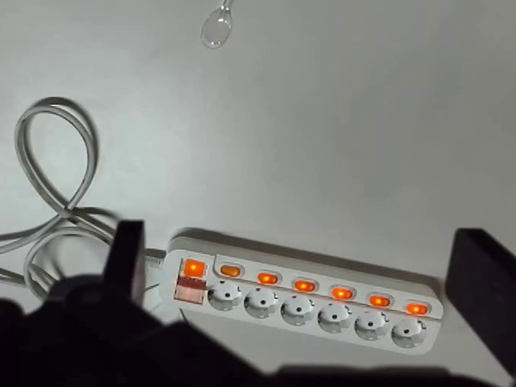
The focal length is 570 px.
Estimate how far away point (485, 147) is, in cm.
59.7
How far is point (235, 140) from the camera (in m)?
0.616
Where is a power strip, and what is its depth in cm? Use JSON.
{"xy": [264, 288], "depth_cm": 63.8}
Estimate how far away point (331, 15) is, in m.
0.561
